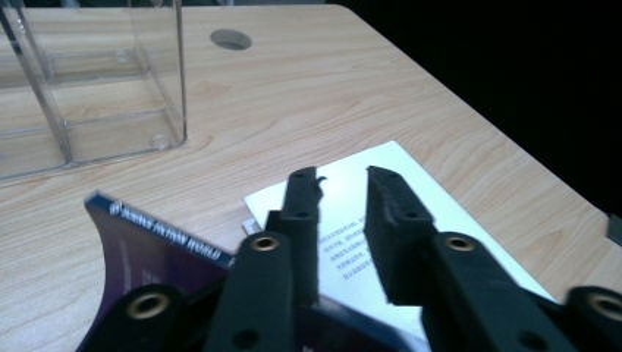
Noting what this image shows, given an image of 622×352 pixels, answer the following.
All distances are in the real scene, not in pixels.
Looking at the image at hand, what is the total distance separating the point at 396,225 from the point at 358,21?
0.532m

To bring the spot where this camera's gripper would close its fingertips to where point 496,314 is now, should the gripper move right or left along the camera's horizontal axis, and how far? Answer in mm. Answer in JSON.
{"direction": "right", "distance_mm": 20}

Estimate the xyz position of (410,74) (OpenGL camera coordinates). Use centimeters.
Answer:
(13.9, 14.6, -45.0)

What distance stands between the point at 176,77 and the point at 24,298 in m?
0.155

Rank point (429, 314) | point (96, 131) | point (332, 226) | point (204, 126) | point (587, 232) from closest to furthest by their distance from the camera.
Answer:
1. point (429, 314)
2. point (332, 226)
3. point (96, 131)
4. point (204, 126)
5. point (587, 232)

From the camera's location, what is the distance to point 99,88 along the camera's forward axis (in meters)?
0.281

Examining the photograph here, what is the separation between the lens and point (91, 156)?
9.11 inches

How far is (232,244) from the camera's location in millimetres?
219

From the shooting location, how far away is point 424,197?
24.0cm

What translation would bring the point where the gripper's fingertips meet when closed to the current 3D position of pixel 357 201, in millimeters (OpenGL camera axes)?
(21, -9, -106)

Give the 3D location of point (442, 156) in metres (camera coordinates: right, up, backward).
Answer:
(0.141, 0.023, -0.344)

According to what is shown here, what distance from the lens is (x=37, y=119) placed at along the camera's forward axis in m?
0.243

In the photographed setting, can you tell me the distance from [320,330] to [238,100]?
27.4 cm

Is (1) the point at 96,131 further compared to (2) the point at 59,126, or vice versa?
(1) the point at 96,131

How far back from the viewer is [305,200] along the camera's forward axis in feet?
0.280

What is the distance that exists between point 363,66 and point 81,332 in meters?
0.399

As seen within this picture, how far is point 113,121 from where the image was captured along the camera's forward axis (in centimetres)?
25.9

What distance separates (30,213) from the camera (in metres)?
0.197

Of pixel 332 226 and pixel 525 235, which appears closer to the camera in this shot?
pixel 332 226

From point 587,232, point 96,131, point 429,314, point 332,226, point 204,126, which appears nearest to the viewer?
point 429,314

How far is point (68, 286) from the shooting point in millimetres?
177

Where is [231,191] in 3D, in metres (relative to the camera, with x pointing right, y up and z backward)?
(-0.063, -0.011, -0.247)

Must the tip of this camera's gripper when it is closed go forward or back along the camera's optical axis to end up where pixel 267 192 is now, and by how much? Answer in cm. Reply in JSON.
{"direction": "forward", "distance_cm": 9.1}

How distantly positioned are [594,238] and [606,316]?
1.180 ft

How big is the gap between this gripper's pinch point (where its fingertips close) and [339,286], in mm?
82

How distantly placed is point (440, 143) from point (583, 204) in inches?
6.82

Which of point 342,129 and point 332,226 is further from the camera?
point 342,129
